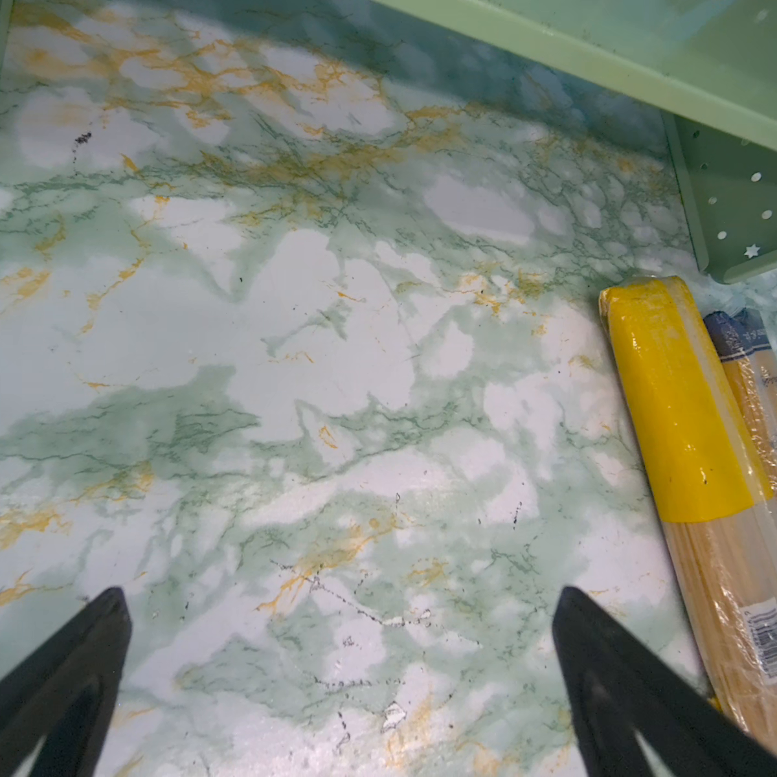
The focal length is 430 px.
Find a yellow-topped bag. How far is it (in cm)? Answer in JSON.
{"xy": [759, 627], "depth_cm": 24.5}
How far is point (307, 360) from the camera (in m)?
0.221
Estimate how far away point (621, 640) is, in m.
0.077
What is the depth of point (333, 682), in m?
0.191
